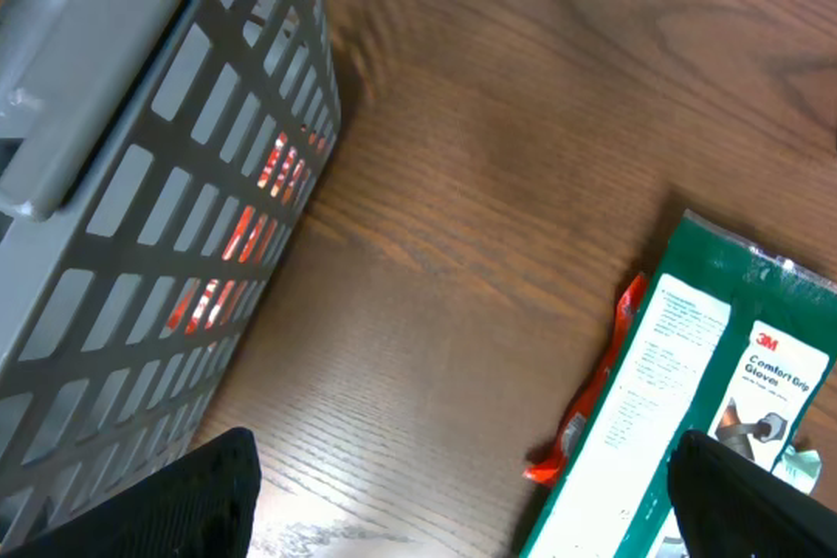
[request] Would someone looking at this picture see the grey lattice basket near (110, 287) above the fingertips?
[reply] Yes.
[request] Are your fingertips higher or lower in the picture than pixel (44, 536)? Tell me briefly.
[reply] The fingertips are higher in the picture.
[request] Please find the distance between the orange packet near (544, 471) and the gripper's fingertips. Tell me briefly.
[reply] The fingertips are 291 mm from the orange packet.
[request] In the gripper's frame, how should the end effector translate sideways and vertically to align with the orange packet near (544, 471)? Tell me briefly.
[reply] Move the gripper 60 mm right and 211 mm down.
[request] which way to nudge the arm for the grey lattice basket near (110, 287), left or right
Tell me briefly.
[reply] That's left.
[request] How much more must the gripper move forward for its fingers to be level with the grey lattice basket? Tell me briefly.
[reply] I'd say 62 mm.
